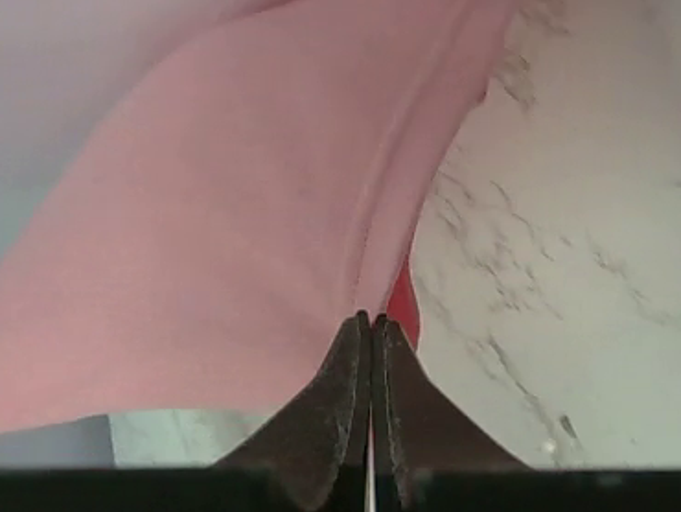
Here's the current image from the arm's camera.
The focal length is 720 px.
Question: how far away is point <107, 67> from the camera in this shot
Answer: 536 mm

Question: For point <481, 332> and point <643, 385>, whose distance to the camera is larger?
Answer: point <481, 332>

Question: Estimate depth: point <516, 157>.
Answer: 430 mm

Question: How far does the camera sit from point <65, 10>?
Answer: 463 mm

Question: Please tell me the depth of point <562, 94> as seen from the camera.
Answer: 403 mm

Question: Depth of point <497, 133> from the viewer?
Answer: 441 mm

